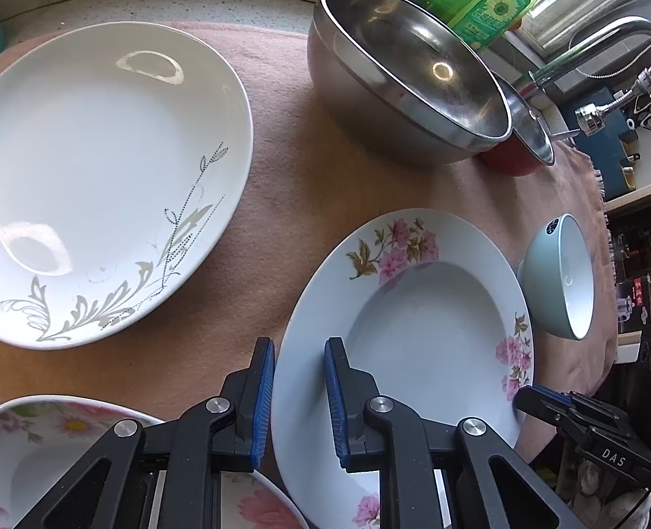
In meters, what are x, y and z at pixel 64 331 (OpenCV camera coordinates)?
(-0.097, 0.025, 0.081)

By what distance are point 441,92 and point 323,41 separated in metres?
0.108

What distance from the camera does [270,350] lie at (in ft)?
0.365

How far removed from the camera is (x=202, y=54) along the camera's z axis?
0.411ft

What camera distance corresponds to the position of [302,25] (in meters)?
0.253

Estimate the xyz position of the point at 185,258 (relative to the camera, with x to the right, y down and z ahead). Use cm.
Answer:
(-5.4, -0.3, 10.9)

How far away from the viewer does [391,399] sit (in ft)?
0.269

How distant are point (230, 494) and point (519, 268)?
0.274 m

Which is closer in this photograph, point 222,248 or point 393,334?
point 222,248

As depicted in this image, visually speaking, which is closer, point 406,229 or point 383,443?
point 383,443

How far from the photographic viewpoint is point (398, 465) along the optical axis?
0.186ft

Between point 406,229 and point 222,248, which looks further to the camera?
point 406,229

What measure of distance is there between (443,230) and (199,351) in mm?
148

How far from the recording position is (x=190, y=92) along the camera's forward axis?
133 millimetres

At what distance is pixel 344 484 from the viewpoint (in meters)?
0.118

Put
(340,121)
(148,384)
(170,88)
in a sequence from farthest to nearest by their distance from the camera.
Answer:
1. (340,121)
2. (170,88)
3. (148,384)

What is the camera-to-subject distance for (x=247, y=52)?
0.172m

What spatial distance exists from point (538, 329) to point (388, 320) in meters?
0.204

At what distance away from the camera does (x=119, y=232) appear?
0.117m

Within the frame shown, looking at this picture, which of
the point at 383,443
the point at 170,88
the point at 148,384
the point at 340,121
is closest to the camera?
the point at 383,443

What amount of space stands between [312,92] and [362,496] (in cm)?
24.2

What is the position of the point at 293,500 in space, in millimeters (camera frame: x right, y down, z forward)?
(-12, 102, 103)

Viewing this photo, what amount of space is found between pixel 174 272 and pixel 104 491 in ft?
0.270
